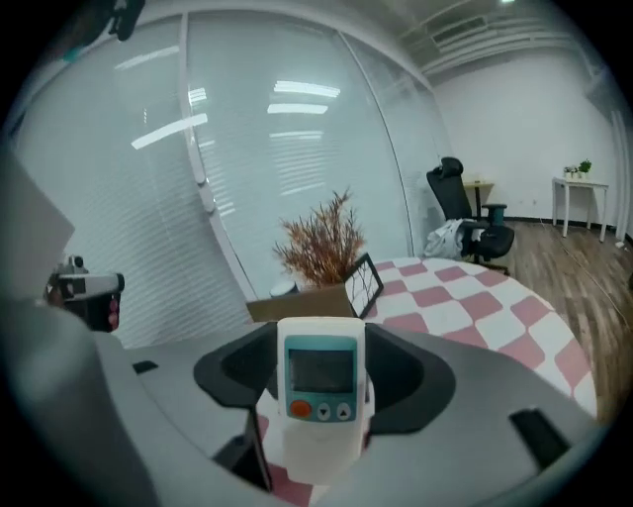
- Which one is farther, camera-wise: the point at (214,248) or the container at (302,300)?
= point at (214,248)
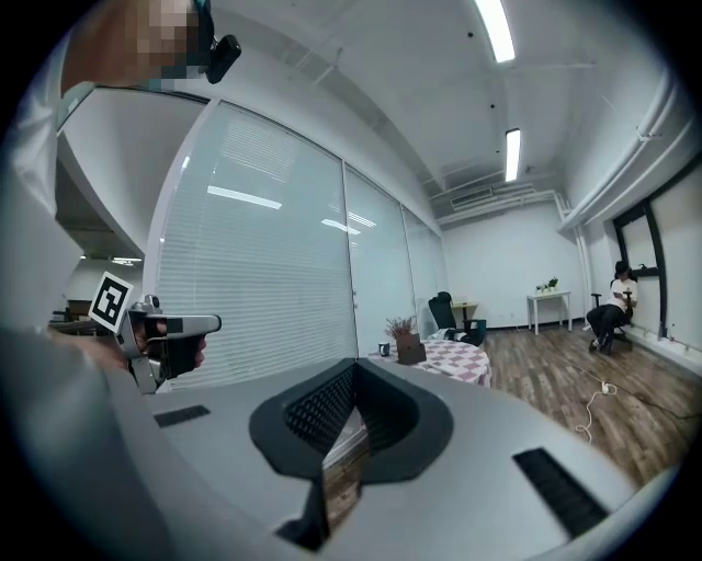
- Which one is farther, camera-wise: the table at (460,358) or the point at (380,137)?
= point at (380,137)
